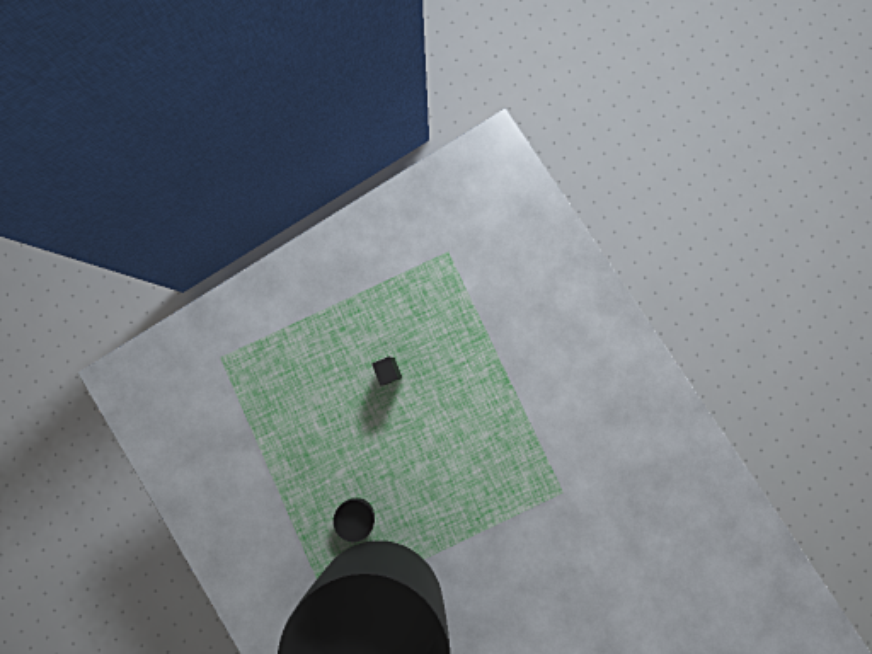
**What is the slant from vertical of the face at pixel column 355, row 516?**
89°

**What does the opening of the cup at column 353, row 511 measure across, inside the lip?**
2.2 inches

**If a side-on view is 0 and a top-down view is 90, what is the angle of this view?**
85°

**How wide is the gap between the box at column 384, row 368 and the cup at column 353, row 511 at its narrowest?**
6.4 inches

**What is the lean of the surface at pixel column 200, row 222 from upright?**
0°

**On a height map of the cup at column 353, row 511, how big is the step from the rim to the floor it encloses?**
1.4 inches

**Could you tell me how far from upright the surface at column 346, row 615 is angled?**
90°

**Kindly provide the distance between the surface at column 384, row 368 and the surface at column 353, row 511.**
9.0 inches

